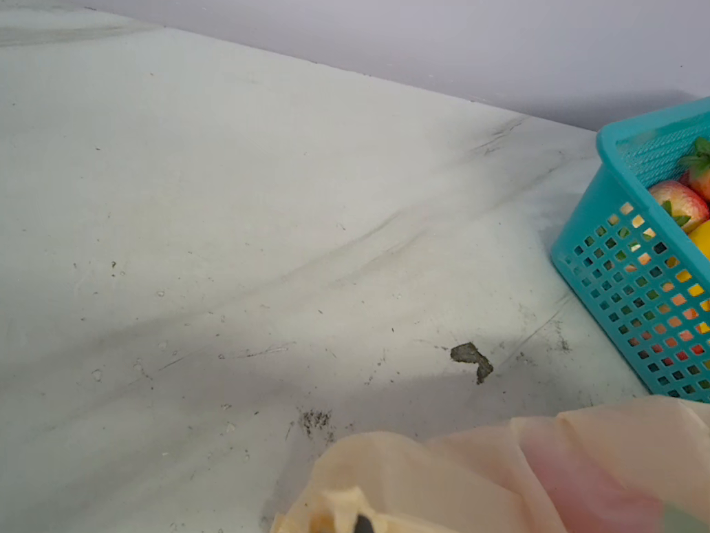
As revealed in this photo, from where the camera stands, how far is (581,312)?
0.383 metres

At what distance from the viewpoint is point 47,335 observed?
0.229m

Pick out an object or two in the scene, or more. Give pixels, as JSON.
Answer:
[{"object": "pink fruit", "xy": [618, 516]}]

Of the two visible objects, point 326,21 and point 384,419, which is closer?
point 384,419

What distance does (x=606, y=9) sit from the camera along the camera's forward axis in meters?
0.461

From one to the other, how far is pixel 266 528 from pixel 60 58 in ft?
1.053

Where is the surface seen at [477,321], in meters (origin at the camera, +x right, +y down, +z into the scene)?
(0.087, 0.038, 0.336)

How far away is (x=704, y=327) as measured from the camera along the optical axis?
1.013ft

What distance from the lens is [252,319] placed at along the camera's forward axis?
0.274 m

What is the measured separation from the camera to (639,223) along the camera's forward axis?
0.320 meters

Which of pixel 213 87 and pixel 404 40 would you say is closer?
pixel 213 87

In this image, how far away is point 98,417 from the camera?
0.218m

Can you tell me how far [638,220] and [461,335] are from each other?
139 millimetres

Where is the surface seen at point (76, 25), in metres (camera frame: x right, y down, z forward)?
(-0.209, -0.168, 0.347)

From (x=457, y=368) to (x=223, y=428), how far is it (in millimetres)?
155

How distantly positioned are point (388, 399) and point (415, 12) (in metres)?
0.330

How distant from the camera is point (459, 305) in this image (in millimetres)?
338

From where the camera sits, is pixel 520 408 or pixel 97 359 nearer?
pixel 97 359
